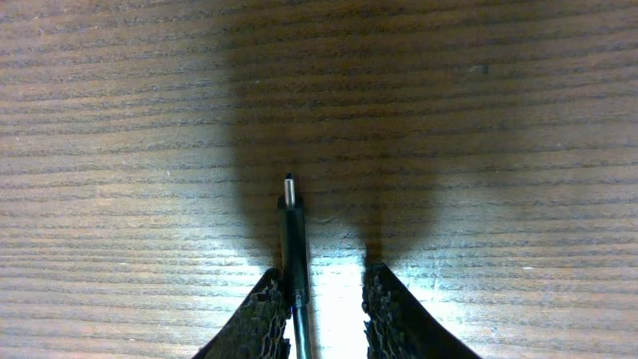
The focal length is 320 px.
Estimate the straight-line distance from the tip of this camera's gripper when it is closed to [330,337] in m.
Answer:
0.02

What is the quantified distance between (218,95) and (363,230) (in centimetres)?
5.3

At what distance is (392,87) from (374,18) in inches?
0.62

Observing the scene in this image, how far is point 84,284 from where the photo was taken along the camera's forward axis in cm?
10.8

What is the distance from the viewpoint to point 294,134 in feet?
0.27

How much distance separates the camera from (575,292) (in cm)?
9.2

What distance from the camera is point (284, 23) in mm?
73

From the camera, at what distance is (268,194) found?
90 mm

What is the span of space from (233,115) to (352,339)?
0.08 m

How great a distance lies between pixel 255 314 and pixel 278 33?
0.206 feet

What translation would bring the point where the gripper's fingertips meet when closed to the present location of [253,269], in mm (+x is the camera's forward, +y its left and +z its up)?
(5, 19, 7)

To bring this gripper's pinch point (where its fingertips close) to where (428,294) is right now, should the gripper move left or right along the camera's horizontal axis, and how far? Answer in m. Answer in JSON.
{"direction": "right", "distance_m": 0.034}

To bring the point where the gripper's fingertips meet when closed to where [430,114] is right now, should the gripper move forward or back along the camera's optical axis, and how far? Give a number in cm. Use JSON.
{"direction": "back", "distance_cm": 1.7}

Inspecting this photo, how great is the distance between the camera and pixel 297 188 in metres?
0.09

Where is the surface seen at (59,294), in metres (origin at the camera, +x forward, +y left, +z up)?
(0.111, 0.089, -0.040)

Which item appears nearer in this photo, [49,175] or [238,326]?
[238,326]

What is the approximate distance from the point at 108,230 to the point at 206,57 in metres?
0.06

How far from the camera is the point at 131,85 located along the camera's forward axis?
0.269ft

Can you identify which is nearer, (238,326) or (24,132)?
(238,326)

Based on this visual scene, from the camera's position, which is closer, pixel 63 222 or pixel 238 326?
pixel 238 326

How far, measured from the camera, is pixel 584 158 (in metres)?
0.08

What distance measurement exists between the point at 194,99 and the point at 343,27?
0.133 feet

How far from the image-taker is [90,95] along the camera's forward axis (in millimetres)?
84

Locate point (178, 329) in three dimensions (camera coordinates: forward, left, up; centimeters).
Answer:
(11.2, 4.8, -5.3)

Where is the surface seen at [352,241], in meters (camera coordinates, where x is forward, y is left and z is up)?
(0.092, -0.010, -0.018)
